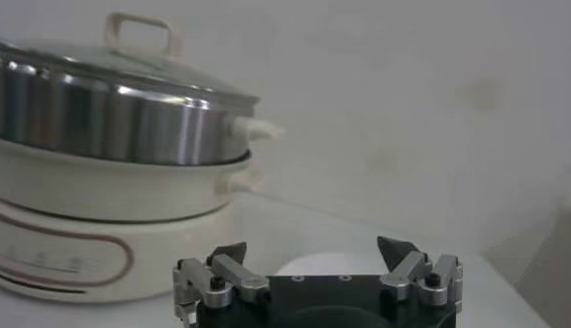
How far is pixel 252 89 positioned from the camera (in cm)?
69.4

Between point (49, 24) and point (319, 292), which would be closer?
point (319, 292)

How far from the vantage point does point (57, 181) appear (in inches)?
10.91

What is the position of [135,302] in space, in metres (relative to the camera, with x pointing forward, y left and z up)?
(0.335, 0.151, -0.140)

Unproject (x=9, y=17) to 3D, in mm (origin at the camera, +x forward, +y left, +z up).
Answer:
(765, 617, 328)

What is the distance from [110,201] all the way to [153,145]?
2.44 inches

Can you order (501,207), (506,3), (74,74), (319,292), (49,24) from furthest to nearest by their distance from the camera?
(49,24) → (501,207) → (506,3) → (74,74) → (319,292)

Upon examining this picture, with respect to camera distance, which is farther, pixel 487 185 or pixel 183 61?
pixel 183 61

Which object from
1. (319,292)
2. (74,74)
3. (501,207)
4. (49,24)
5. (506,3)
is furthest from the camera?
(49,24)

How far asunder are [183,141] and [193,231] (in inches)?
3.91

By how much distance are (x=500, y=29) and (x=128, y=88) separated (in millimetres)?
649

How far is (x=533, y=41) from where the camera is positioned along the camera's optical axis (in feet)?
1.931

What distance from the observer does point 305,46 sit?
66.1cm

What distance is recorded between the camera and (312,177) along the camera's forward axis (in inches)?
27.57

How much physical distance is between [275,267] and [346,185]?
29.6cm

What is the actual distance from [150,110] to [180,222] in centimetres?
11.8

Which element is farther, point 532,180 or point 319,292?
point 532,180

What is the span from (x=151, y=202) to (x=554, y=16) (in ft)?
2.419

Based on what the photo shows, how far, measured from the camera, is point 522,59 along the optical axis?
0.597m

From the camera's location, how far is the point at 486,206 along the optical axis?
2.135 ft

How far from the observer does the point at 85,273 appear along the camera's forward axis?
0.988 feet

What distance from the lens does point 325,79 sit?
2.178ft

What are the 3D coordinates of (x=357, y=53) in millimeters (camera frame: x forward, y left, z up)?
(645, -142, 219)
